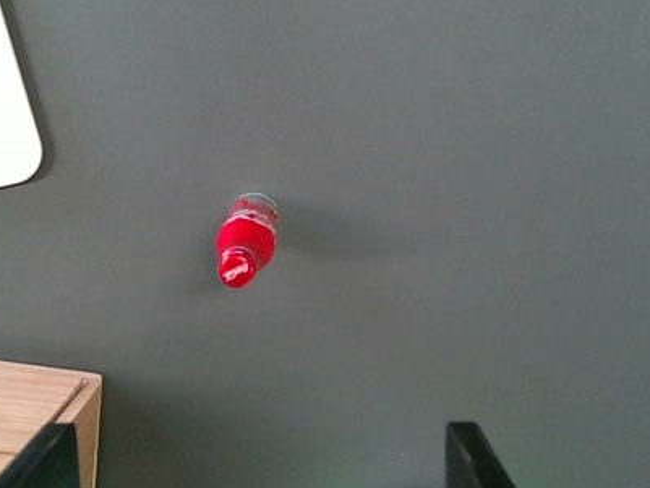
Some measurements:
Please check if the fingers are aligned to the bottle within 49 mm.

Yep

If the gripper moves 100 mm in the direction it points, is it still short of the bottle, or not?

Yep

